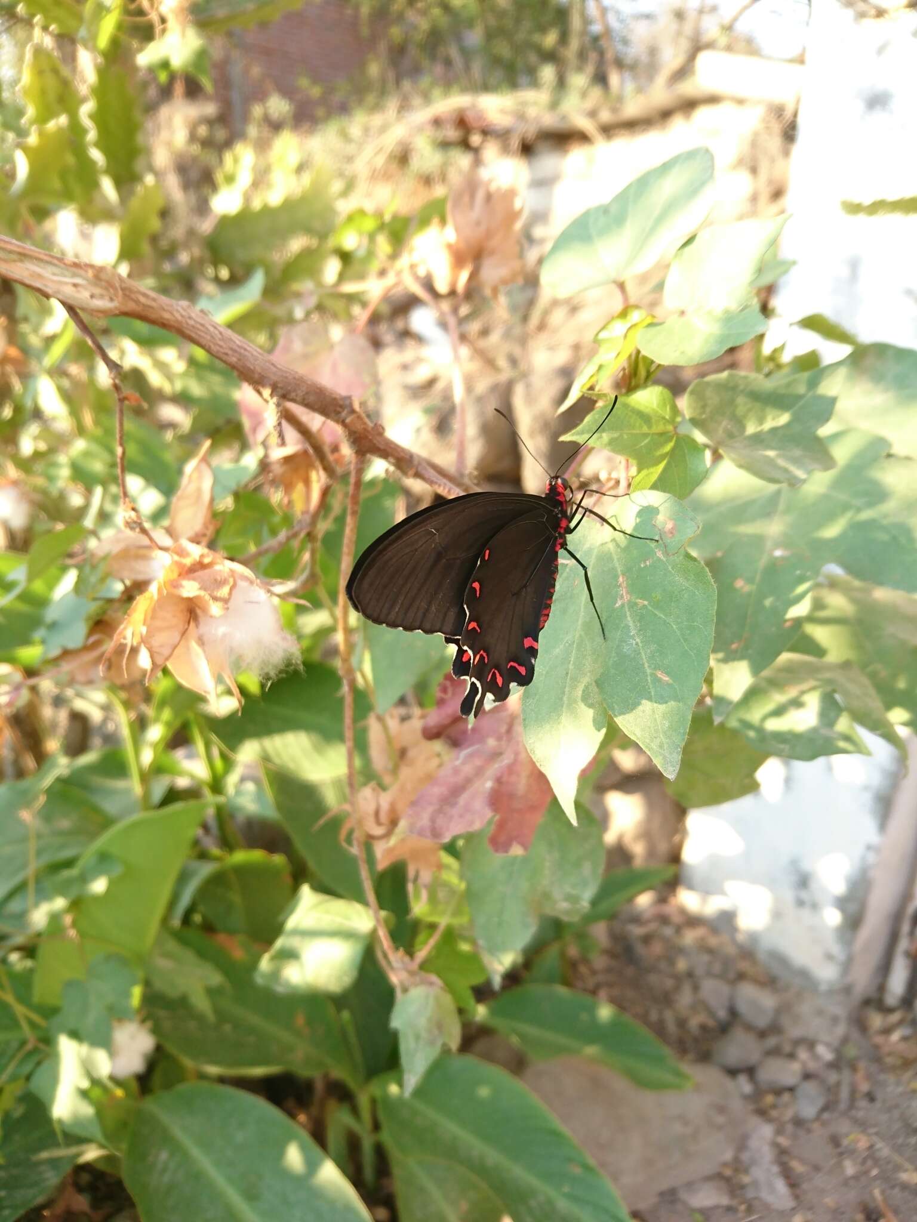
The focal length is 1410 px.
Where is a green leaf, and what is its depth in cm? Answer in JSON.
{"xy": [632, 644], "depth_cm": 35.5}
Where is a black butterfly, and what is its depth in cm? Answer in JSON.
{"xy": [477, 578], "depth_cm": 42.2}
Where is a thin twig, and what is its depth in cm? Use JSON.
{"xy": [348, 718], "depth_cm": 44.8}
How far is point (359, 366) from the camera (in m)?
0.53
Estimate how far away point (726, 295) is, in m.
0.39
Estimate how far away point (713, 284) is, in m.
0.40
